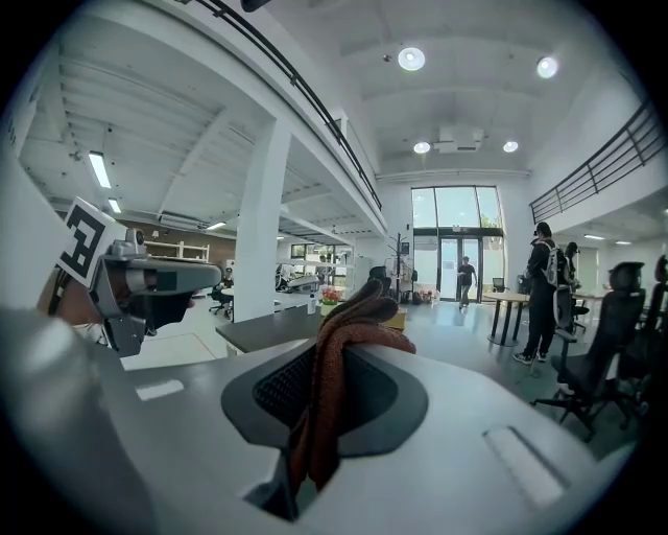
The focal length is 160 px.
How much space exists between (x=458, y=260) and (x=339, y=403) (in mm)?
6209

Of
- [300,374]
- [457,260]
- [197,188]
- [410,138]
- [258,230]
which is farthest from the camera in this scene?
[457,260]

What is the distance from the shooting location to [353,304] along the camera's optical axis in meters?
0.107

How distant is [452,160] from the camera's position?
3.972 meters

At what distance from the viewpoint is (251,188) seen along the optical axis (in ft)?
3.524

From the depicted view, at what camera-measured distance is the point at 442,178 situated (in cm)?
454.7

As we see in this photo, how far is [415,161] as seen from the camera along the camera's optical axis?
15.327 feet

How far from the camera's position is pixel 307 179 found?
259.3 cm

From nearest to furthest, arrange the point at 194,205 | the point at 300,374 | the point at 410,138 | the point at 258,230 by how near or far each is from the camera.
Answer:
1. the point at 300,374
2. the point at 258,230
3. the point at 194,205
4. the point at 410,138

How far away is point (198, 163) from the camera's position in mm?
1948

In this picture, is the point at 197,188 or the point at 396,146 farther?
the point at 396,146

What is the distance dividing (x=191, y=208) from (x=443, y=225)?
8.017 metres

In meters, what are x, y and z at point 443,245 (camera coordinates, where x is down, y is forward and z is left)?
(-0.575, 4.822, -3.862)

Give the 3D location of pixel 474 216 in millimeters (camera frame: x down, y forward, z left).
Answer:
(-1546, 4243, -4910)

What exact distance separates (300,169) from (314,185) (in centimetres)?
49.8

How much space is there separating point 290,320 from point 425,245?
5.507 meters

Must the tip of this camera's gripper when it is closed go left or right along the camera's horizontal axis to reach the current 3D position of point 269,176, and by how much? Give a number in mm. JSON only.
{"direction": "left", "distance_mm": 467}

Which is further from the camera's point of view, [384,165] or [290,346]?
[384,165]

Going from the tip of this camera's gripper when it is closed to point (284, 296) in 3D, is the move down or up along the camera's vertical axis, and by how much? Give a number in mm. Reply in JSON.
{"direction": "down", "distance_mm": 335}

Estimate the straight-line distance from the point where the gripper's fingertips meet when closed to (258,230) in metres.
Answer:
1.093

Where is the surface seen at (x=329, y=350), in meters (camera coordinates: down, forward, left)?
(0.056, 0.091, 0.002)

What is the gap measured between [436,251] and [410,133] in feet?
12.957

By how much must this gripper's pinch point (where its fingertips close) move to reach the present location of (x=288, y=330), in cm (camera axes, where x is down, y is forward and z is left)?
(29.9, 64.0, 21.6)

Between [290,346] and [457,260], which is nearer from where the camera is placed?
[290,346]

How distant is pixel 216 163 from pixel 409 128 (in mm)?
5079

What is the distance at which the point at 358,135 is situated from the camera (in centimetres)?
383.2

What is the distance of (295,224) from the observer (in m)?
1.789
